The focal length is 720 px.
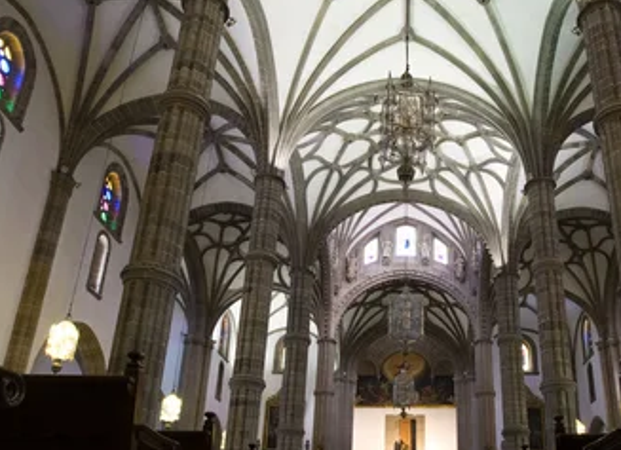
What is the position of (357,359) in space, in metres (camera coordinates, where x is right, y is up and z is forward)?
(2.72, -7.54, 40.38)

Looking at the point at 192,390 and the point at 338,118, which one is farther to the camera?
the point at 192,390

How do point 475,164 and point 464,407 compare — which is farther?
point 464,407

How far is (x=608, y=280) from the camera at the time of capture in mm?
27774

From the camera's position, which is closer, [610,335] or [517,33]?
[517,33]

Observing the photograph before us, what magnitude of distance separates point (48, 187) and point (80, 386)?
50.1 feet

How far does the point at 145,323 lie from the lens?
11.1m

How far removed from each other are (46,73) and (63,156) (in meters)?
2.16

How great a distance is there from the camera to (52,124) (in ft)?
63.6

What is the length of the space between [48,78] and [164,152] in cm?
868

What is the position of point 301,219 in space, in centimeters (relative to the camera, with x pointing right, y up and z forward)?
(-29, 22, 2606)

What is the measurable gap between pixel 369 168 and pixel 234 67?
26.9 ft

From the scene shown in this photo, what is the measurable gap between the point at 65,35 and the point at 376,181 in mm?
12288

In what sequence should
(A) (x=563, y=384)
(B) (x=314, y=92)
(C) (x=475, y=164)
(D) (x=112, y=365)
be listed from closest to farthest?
(D) (x=112, y=365) → (A) (x=563, y=384) → (B) (x=314, y=92) → (C) (x=475, y=164)

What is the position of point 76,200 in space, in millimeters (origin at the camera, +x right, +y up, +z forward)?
(-6414, 706, 20937)

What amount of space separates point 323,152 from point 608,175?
14795 millimetres

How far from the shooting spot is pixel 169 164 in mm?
11934

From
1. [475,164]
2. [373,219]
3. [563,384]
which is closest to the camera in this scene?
[563,384]

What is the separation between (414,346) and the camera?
40.7 metres

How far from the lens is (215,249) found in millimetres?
29542

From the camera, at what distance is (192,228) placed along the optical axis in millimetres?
28702

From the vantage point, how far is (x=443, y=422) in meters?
39.3

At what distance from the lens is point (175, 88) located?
40.3 ft
